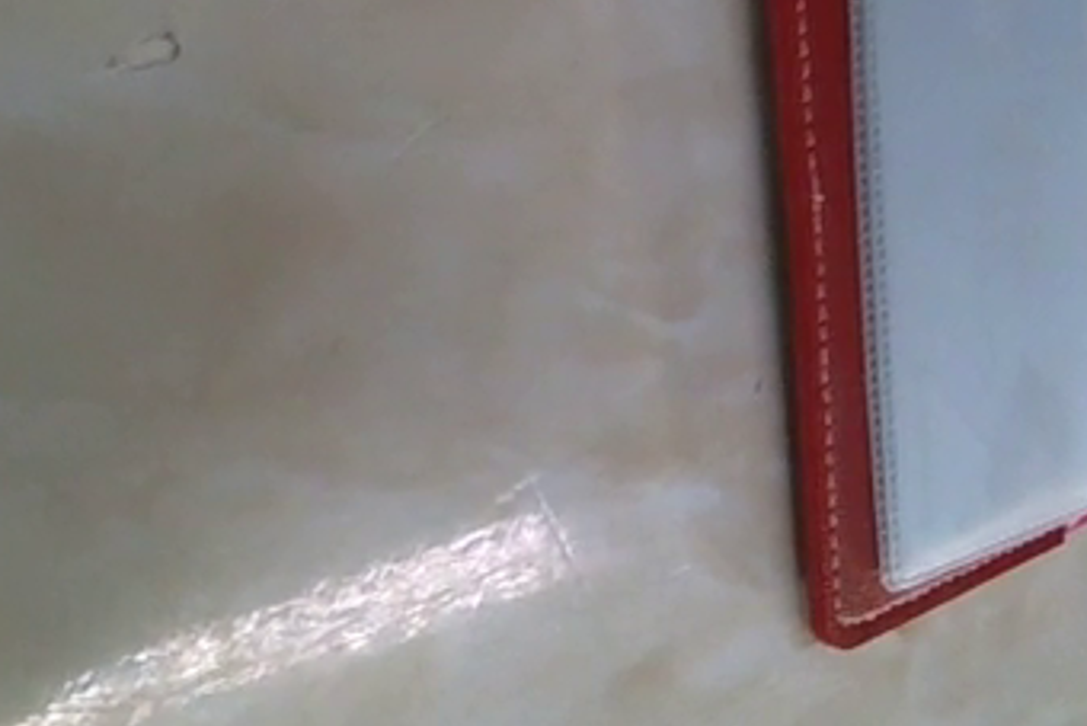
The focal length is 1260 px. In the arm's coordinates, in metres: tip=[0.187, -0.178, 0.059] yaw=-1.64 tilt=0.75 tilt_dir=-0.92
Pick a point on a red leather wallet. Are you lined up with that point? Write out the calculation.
Red leather wallet: at (1079, 155)
Where the gripper would land if lowered vertically: (248, 533)
Error right in the image ≈ 0.132 m
Error up in the image ≈ 0.043 m
Image right, in the arm's axes = (cos(yaw), sin(yaw)) = (cos(-1.64), sin(-1.64)) = (-0.069, -0.998)
Image up, in the arm's axes = (-sin(yaw), cos(yaw)) = (0.998, -0.069)
Move = error right · image right + error up · image up = 0.132 · (-0.069, -0.998) + 0.043 · (0.998, -0.069) = (0.034, -0.135) m
Target = tip + move = (0.187, -0.178) + (0.034, -0.135) = (0.221, -0.313) m
Distance to move = √(0.034² + (-0.135)²) = 0.139 m
Lined up (within 0.02 m)? 0.139 ≥ 0.02, so no
